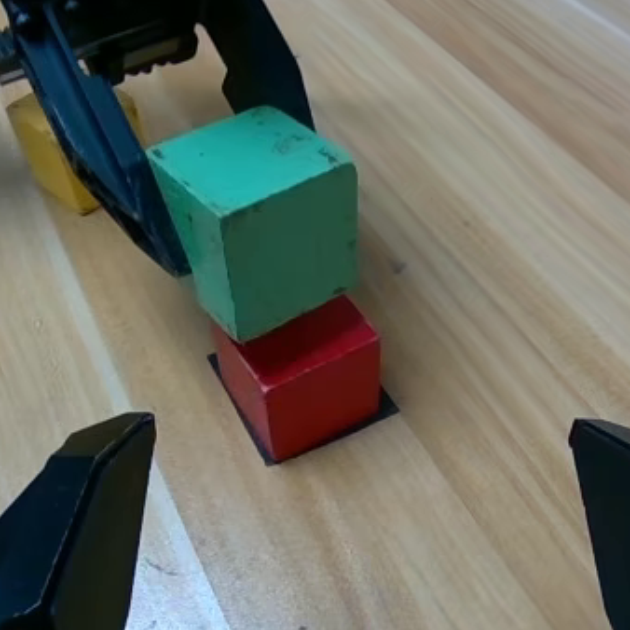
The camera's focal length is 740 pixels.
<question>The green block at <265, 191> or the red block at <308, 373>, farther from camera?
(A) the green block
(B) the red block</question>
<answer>B</answer>
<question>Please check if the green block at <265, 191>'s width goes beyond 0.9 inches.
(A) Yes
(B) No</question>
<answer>A</answer>
